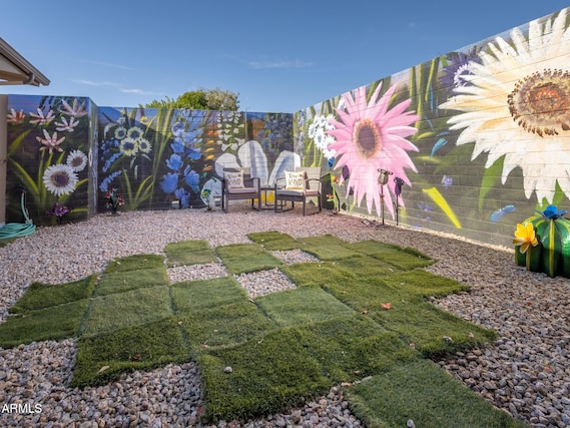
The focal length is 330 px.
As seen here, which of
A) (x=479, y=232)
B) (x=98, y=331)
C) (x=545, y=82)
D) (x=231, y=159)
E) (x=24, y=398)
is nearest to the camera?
(x=24, y=398)

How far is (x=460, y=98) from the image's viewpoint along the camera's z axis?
154 inches

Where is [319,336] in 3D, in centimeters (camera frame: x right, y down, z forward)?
(19, 67, 179)

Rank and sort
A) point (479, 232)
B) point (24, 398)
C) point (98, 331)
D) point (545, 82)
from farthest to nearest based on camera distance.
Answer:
point (479, 232)
point (545, 82)
point (98, 331)
point (24, 398)

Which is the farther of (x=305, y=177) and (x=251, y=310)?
(x=305, y=177)

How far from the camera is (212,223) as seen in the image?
5.60m

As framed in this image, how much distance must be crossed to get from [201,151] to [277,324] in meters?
6.19

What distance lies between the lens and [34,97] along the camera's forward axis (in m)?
5.43

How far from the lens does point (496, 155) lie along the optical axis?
11.6 ft

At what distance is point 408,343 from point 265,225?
383 centimetres

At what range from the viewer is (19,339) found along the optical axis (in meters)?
1.84

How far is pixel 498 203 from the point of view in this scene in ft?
11.7

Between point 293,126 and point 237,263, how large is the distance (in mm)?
5684

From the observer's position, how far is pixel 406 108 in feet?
15.6

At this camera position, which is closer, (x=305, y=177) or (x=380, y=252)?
(x=380, y=252)

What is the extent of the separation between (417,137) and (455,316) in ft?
10.5

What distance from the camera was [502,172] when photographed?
3500 millimetres

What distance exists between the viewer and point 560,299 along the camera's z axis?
7.44 ft

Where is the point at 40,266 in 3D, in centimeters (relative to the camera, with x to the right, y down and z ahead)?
(-238, 51, 325)

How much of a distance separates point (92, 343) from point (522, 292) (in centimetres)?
285

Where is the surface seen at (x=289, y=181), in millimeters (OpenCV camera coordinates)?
(84, -659, 6765)

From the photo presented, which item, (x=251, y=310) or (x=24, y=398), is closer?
(x=24, y=398)

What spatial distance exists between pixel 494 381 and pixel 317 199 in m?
5.77
